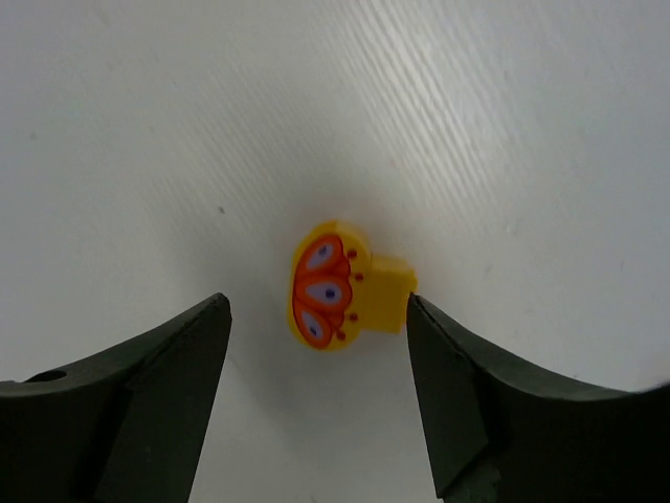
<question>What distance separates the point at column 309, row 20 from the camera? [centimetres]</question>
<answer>20.5</answer>
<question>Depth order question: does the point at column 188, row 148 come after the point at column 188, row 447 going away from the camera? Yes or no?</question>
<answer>Yes</answer>
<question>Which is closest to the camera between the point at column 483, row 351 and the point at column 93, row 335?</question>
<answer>point at column 483, row 351</answer>
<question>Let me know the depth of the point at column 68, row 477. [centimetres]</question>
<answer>6.3</answer>
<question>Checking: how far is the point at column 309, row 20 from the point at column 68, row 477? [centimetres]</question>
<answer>21.1</answer>
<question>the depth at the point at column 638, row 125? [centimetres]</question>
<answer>20.1</answer>
